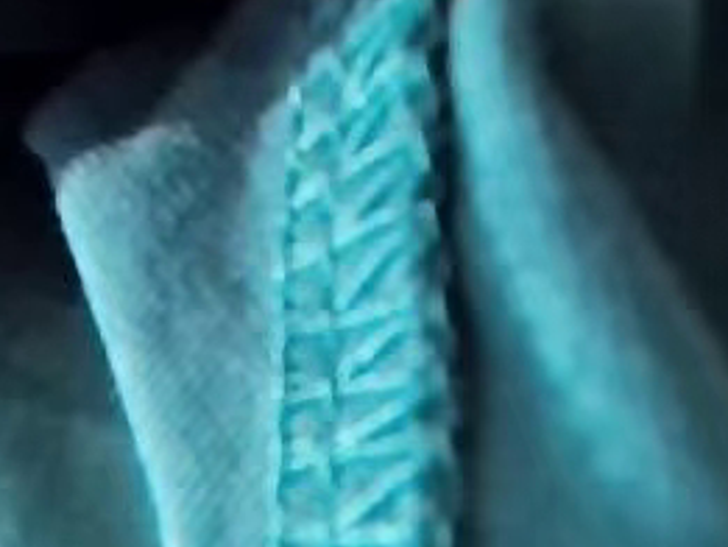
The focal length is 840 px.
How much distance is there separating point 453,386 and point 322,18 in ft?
0.094

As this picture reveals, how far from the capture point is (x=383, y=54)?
7.2 cm

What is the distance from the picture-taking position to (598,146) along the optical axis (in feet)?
0.171

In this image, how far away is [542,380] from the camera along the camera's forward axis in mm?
43

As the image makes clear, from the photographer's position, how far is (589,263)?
4.4 cm

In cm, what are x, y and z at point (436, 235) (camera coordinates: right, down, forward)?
(0.4, -0.2, 5.0)

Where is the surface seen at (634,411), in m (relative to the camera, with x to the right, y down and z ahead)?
(0.013, 0.007, 0.041)

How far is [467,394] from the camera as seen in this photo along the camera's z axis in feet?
0.145

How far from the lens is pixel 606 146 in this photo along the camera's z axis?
0.052 metres

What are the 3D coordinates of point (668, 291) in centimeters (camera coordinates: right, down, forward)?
(1.5, 0.1, 4.3)

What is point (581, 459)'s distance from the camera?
4.2 cm

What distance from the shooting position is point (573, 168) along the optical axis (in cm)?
4.8

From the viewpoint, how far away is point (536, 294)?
0.147 ft
